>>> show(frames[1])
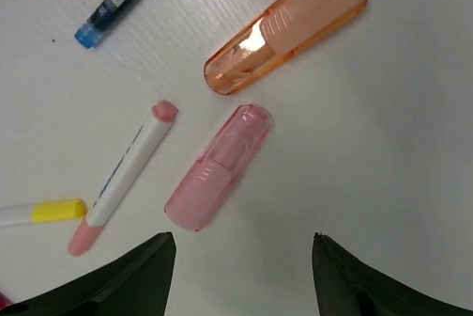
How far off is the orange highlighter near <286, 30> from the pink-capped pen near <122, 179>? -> I'd say 12.5 centimetres.
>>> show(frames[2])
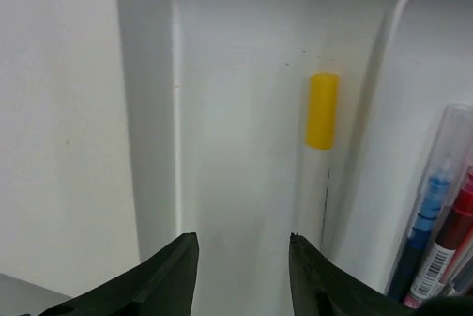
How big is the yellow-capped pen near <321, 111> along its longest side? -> I make the yellow-capped pen near <321, 111> about 3.2 centimetres.
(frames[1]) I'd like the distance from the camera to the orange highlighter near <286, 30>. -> The camera is 17.1 centimetres from the orange highlighter near <286, 30>.
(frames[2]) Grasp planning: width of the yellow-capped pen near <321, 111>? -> Around 1.2 centimetres, I'd say.
